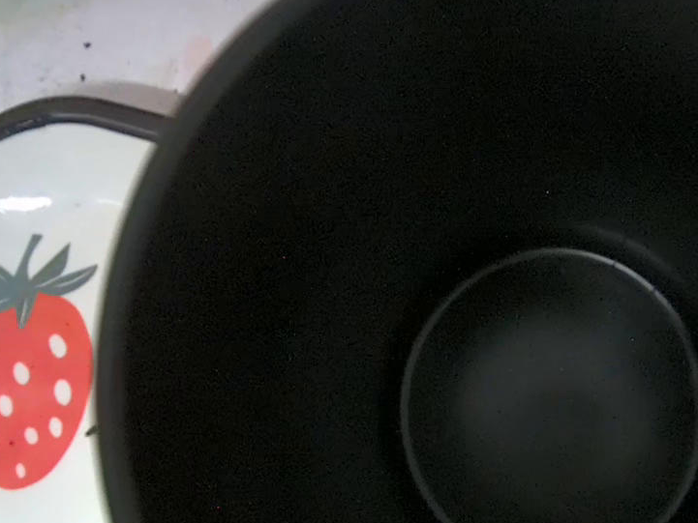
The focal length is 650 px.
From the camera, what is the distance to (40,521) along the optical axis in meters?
0.195

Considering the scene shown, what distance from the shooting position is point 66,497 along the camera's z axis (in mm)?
194

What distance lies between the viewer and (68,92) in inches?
8.97

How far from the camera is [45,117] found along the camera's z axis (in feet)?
0.667

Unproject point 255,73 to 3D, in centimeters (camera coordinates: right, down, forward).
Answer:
(-0.8, -1.7, 7.3)

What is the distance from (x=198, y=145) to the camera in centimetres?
7.2

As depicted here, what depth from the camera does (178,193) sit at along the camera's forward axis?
2.85 inches

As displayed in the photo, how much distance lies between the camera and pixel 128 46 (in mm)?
225

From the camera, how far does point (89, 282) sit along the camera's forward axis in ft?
0.673
